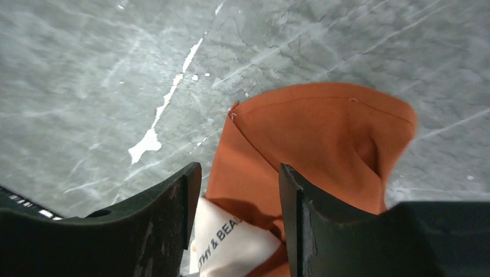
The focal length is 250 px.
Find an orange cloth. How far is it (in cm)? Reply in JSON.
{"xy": [330, 128], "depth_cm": 16.7}
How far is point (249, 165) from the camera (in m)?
0.187
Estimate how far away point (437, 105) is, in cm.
16.0
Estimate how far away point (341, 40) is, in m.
0.148
